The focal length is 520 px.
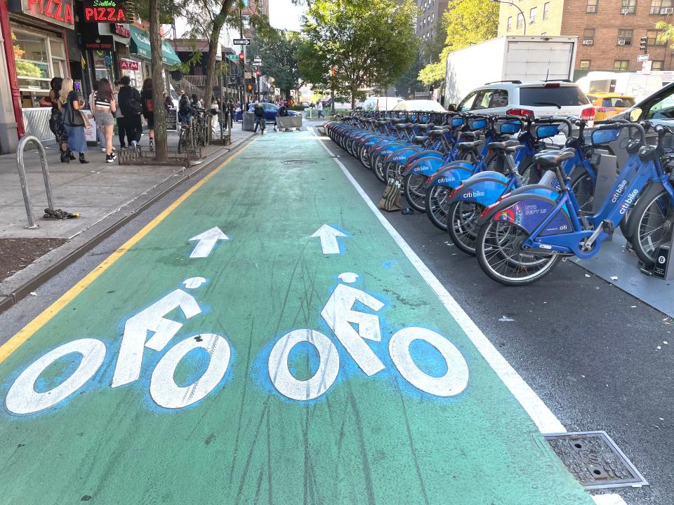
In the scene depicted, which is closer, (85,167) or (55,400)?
(55,400)

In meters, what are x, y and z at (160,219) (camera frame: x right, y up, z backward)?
(-2.65, 0.50, -7.85)

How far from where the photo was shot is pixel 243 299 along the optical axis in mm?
4668

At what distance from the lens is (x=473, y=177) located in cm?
559

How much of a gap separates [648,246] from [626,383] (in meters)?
2.66

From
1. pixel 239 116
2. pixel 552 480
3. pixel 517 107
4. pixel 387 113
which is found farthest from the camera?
pixel 239 116

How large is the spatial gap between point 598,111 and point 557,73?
9.54 metres

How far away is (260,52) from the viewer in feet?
251

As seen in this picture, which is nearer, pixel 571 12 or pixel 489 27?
pixel 571 12

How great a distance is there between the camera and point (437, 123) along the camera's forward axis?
10797 millimetres

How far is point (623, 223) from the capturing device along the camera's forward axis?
5172 millimetres

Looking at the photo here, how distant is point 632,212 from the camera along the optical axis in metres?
5.11

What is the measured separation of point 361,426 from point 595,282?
3.41m

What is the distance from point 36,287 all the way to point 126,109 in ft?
36.2

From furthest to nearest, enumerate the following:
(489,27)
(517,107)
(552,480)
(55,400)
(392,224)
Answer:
(489,27)
(517,107)
(392,224)
(55,400)
(552,480)

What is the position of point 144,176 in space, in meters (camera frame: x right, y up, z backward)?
(-4.08, 1.62, -11.12)

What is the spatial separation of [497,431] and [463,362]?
755 millimetres

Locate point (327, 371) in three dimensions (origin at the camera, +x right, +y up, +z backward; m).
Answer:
(-0.06, -0.79, -3.46)

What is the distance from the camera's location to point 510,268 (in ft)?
17.3

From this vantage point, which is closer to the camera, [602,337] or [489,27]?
[602,337]

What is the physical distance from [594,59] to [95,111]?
53.3 meters

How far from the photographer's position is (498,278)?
4.98m

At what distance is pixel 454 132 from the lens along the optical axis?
29.2 feet
